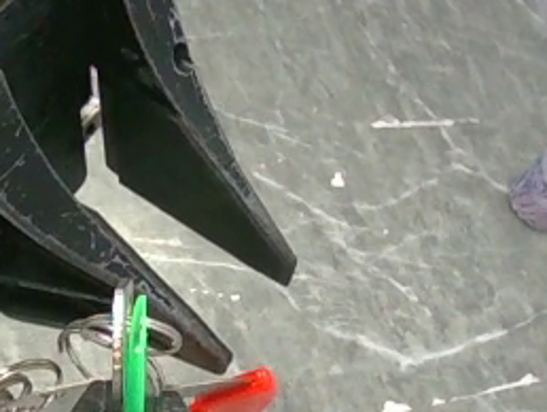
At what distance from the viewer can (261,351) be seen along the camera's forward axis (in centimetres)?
56.7

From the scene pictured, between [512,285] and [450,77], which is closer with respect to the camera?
[512,285]

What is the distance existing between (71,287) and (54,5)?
81 millimetres

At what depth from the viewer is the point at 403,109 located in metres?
0.714

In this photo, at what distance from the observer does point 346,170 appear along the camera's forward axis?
663 mm

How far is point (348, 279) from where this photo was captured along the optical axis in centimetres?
62.0

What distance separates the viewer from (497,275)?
0.673 m

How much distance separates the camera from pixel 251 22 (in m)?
0.694

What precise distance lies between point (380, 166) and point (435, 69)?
123mm

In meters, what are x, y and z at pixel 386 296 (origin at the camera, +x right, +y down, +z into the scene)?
(0.082, 0.067, 0.626)

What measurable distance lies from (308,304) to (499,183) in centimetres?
21.8

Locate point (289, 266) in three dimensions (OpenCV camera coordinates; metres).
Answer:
(0.005, 0.020, 0.278)

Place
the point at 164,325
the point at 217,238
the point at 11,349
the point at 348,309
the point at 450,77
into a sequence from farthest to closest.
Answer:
the point at 450,77 > the point at 348,309 > the point at 11,349 > the point at 217,238 > the point at 164,325

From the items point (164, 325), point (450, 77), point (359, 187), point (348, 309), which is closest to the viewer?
point (164, 325)

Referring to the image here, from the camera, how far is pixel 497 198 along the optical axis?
0.709 m

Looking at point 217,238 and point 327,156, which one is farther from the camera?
point 327,156

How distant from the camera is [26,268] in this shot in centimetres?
24.5

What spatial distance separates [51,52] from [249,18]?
1.574 ft

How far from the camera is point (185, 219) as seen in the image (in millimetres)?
284

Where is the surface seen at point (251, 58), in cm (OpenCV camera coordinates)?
(-1.9, -11.5, 67.8)

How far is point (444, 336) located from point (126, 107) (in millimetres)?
427

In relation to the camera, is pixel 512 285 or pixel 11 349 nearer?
pixel 11 349

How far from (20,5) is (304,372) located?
411 millimetres
